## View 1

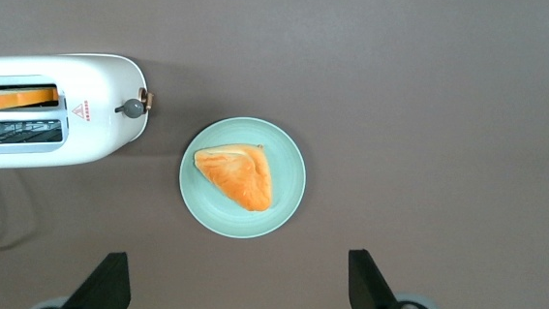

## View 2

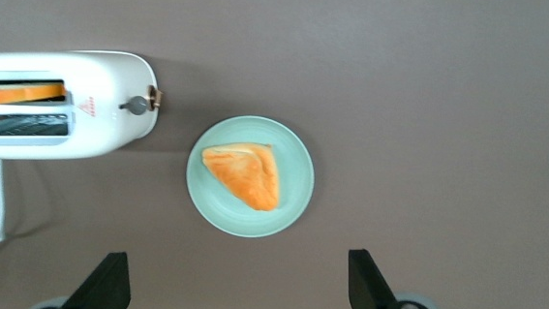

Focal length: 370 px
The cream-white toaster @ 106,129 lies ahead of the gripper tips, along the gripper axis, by 0.289 m.
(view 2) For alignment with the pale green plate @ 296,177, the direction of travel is right.
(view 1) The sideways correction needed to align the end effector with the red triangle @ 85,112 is 0.197 m left.
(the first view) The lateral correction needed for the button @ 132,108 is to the left.
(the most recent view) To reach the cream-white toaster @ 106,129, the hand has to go left.
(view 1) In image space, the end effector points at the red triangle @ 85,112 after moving up.
